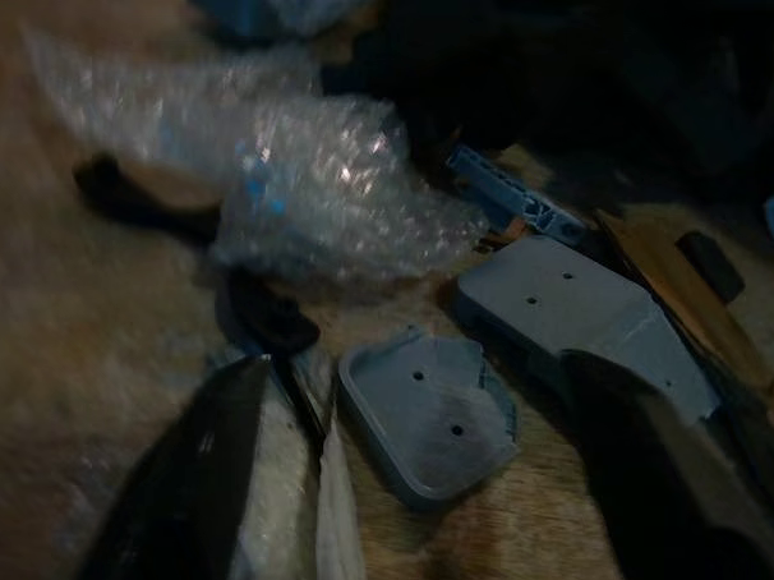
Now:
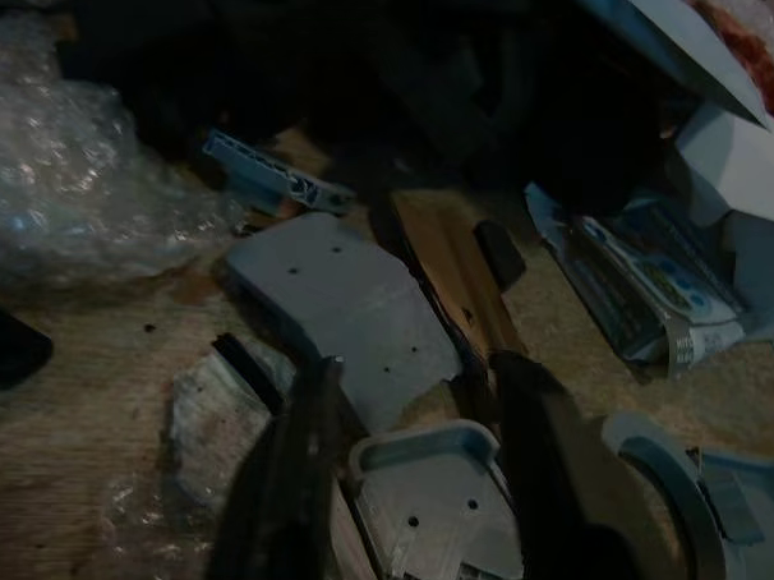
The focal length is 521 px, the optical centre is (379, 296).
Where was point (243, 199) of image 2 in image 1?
[489, 210]
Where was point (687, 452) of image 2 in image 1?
out of view
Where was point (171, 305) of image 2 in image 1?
[429, 309]
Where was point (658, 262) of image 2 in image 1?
out of view
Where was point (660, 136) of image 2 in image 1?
out of view
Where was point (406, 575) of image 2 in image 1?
out of view
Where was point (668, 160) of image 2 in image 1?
out of view
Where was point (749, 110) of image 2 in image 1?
out of view
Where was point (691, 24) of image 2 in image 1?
out of view
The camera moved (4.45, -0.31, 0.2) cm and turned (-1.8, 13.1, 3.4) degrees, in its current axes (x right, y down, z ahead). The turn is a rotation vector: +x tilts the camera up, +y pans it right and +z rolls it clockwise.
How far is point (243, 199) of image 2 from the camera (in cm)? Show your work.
In image 1: (489, 210)
Lens distortion: small
Corrected for the turn = (489, 210) rotated by (1.8, -13.1, -3.4) degrees = (363, 192)
Parallax in x = 363 - 243 = 120 px
Pixels from centre = 363 - 379 = -16 px
Depth = (focal length · move right - pixels from centre · move ahead) / parallax = (521 · 4.45 - (-16) · 0.2) / 120 = (2318.45 - (-3.2)) / 120 = 2321.65 / 120 = 19.3 cm
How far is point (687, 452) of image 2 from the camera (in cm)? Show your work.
In image 1: out of view, so can't triangulate
Depth ≈ 18.6 cm
